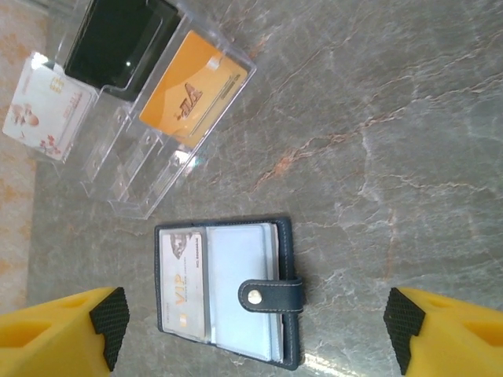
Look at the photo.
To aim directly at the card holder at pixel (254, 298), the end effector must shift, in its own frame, down.
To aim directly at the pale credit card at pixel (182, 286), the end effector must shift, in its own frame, down.
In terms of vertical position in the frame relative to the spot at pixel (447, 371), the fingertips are further up.
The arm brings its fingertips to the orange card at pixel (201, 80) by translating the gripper 0.043 m left, 0.041 m up and 0.191 m forward.
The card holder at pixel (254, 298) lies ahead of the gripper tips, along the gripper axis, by 0.079 m.
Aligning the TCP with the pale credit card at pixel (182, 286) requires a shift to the left.
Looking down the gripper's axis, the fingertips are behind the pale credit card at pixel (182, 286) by 0.138 m.
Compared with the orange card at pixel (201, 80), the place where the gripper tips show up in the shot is lower.
